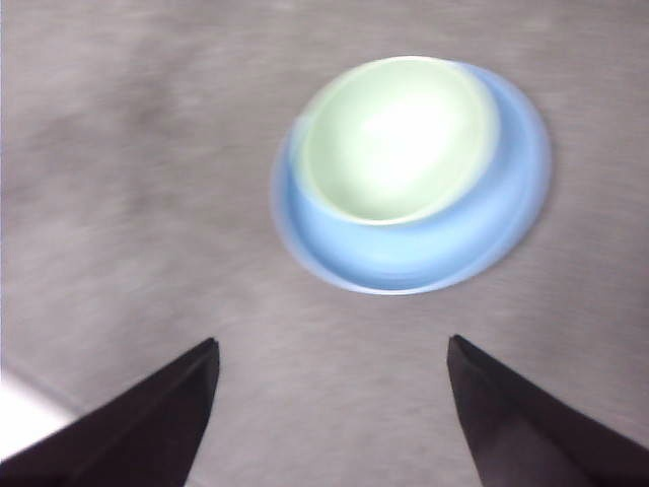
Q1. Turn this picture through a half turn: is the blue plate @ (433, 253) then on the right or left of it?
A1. left

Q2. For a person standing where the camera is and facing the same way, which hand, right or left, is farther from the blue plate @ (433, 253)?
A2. left

